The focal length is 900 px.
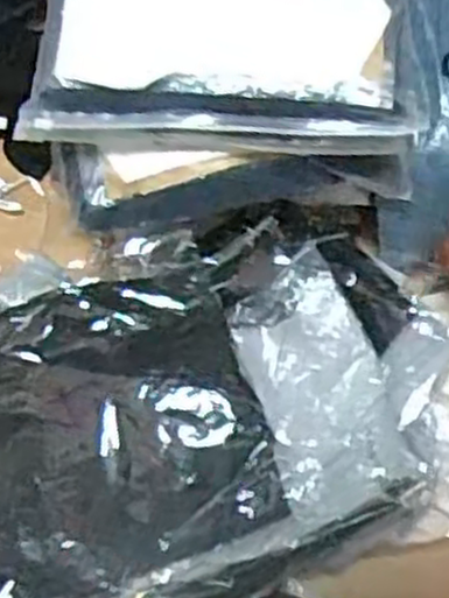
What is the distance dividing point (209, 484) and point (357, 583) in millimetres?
172

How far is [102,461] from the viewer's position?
2.069 ft

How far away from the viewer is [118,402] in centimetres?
63.8

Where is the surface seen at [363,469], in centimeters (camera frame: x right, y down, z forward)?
(9.2, 11.0, 61.4)

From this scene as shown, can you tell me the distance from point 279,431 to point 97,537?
0.460ft

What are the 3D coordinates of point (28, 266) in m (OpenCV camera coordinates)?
(-0.146, -0.026, 0.681)

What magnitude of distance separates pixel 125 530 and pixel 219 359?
0.129 meters

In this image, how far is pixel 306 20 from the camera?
653 millimetres

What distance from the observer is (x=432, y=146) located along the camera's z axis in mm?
681

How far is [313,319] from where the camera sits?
2.166ft

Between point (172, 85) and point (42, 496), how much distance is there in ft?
0.949

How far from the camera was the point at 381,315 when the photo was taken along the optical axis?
2.285 feet

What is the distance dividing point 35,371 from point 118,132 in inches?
7.10

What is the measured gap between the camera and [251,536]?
0.626 m

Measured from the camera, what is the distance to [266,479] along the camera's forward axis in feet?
2.043

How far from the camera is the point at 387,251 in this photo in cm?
72.6

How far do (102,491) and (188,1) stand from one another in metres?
0.353

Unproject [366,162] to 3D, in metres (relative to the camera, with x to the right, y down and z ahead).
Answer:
(0.103, -0.098, 0.639)
